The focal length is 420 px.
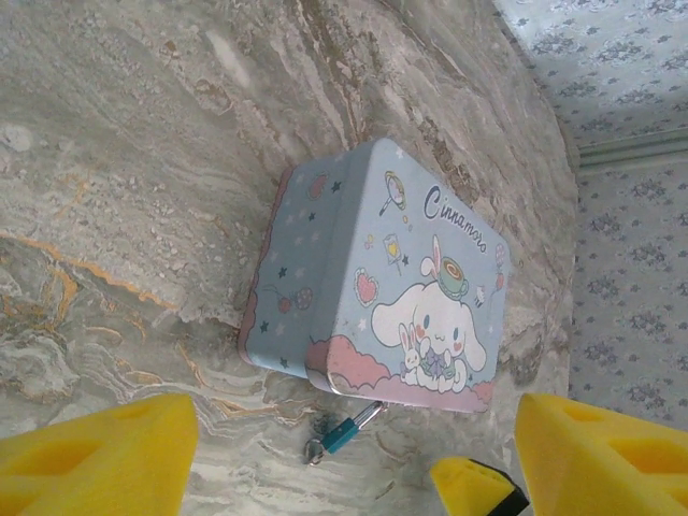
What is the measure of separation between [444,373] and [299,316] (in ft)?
0.352

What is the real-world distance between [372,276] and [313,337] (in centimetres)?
4.1

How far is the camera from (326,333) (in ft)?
0.622

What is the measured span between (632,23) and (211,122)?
0.517 meters

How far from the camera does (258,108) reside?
24.8 cm

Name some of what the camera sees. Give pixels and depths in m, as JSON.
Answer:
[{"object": "padlock", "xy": [340, 433], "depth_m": 0.277}, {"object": "box", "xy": [430, 269], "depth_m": 0.247}]

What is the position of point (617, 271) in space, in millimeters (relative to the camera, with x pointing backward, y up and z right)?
(-705, -22, 466)

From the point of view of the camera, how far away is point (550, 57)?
1.795ft

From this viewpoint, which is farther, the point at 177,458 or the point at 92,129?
the point at 92,129

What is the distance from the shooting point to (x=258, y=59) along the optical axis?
9.77 inches

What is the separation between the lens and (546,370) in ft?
1.994

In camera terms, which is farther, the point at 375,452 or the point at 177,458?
the point at 375,452

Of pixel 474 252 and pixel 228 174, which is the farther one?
pixel 474 252

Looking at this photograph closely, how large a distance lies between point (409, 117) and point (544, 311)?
38.8cm

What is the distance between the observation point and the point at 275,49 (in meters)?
0.258

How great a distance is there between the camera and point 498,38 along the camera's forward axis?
493 mm

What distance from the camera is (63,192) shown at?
0.577 feet

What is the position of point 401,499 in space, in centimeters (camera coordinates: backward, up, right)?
(-35.0, -20.2, 5.0)
